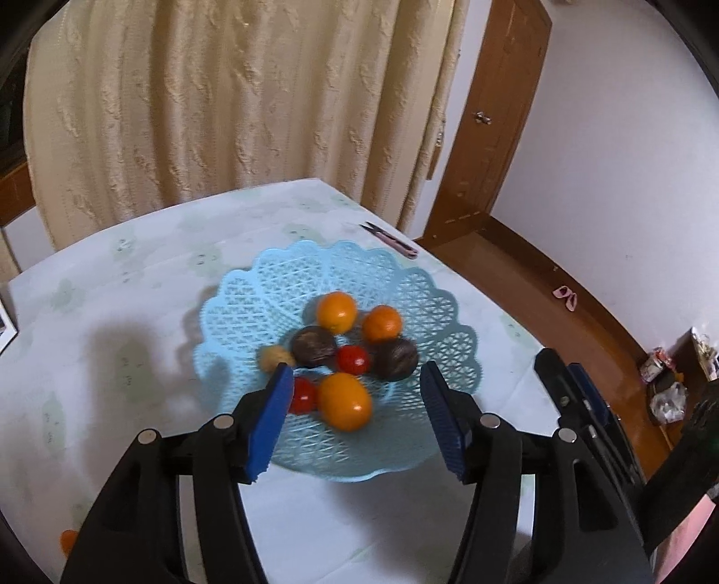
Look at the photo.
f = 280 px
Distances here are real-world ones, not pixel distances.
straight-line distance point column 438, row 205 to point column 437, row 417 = 1573 mm.
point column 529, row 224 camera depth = 1886 mm.
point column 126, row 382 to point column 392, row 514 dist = 241 mm.
